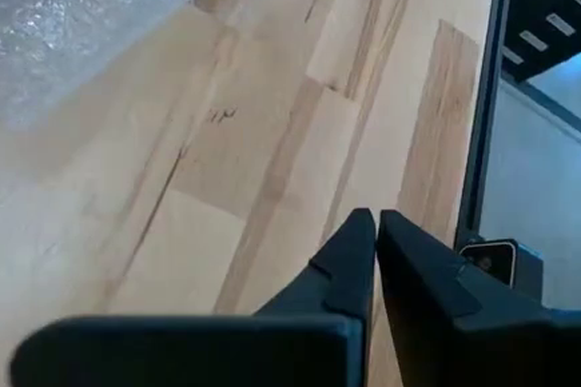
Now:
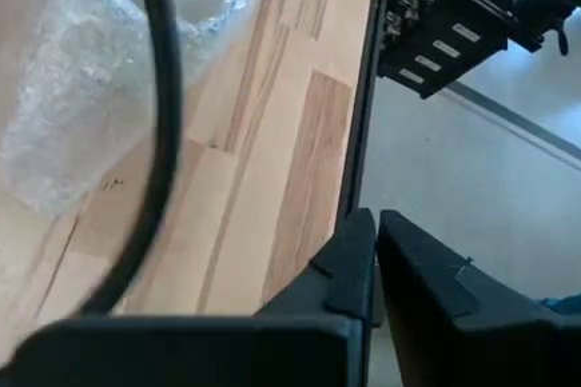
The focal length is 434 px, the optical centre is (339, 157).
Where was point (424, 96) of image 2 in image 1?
[518, 80]
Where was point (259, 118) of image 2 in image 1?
[383, 64]
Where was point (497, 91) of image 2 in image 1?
[563, 94]
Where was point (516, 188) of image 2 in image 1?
[574, 198]
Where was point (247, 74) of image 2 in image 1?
[371, 12]
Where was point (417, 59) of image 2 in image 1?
[522, 35]
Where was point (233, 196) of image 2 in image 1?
[352, 151]
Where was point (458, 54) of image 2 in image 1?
[573, 31]
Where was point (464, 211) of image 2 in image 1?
[517, 215]
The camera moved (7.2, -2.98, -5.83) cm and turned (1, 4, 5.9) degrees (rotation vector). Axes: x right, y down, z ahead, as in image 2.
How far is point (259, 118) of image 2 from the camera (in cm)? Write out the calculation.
Same point in image 1: (383, 64)
Lens distortion: small
Corrected for the turn = (383, 64) rotated by (-1, -4, -5.9) degrees = (343, 70)
Disparity in x = 343 - 259 = 84 px
Pixels from centre = 343 - 339 = 4 px
Depth = (focal length × move right - pixels from centre × move ahead) / disparity = (434 × 7.2 - 4 × (-5.83)) / 84 = (3124.8 - (-23.32)) / 84 = 3148.12 / 84 = 37.5 cm
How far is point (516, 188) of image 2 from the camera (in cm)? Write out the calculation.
Same point in image 1: (574, 198)
Lens distortion: small
Corrected for the turn = (574, 198) rotated by (-1, -4, -5.9) degrees = (540, 182)
Disparity in x = 540 - 516 = 24 px
Pixels from centre = 540 - 339 = 201 px
Depth = (focal length × move right - pixels from centre × move ahead) / disparity = (434 × 7.2 - 201 × (-5.83)) / 24 = (3124.8 - (-1171.83)) / 24 = 4296.63 / 24 = 179.0 cm
